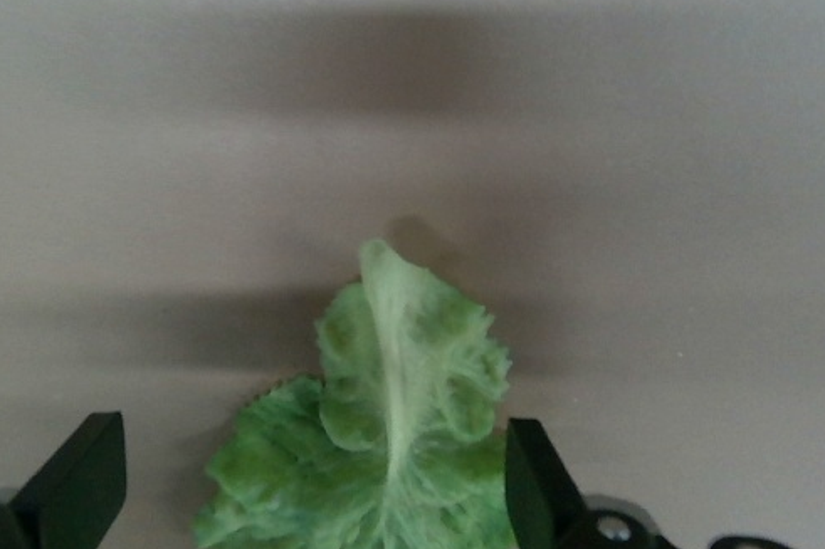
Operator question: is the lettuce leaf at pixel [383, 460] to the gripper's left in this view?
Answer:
Nope
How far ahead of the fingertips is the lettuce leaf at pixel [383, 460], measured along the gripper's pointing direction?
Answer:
43 mm
